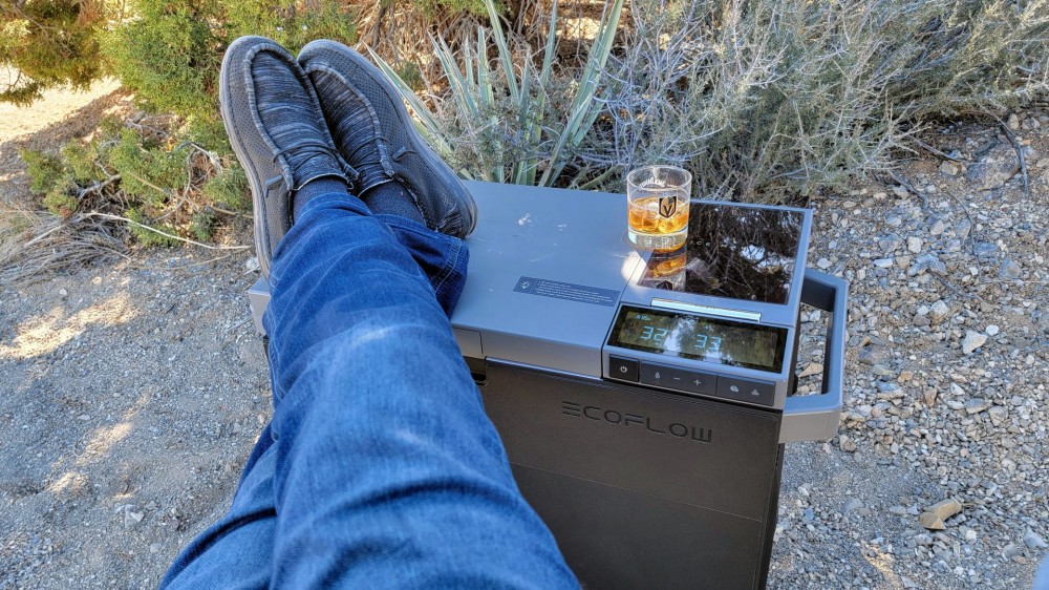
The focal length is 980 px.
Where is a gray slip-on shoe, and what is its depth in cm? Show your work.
Location: (274, 133)
Edges: (259, 37), (268, 276)
Apparent size = sqrt((268 - 259)**2 + (276 - 37)**2) = 239 px
Actual size ~ 28.4 cm
Distance from the camera = focal length * actual size / apparent size = 980 * 28.4 / 239 = 116.5 cm
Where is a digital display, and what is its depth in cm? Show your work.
Location: (701, 338)
Edges: (615, 325), (785, 351)
Apparent size = sqrt((785 - 615)**2 + (351 - 325)**2) = 172 px
Actual size ~ 15.9 cm
Distance from the camera = focal length * actual size / apparent size = 980 * 15.9 / 172 = 90.6 cm
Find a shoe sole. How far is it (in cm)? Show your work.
Location: (243, 150)
Edges: (231, 43), (266, 278)
Apparent size = sqrt((266 - 231)**2 + (278 - 43)**2) = 238 px
Actual size ~ 28.2 cm
Distance from the camera = focal length * actual size / apparent size = 980 * 28.2 / 238 = 116.1 cm
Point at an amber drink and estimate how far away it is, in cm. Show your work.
Location: (658, 207)
Edges: (657, 251), (659, 166)
Apparent size = sqrt((659 - 657)**2 + (251 - 166)**2) = 85 px
Actual size ~ 8.9 cm
Distance from the camera = focal length * actual size / apparent size = 980 * 8.9 / 85 = 102.6 cm
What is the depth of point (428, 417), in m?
0.742
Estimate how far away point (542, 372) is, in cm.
94.6
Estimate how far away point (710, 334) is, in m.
0.916
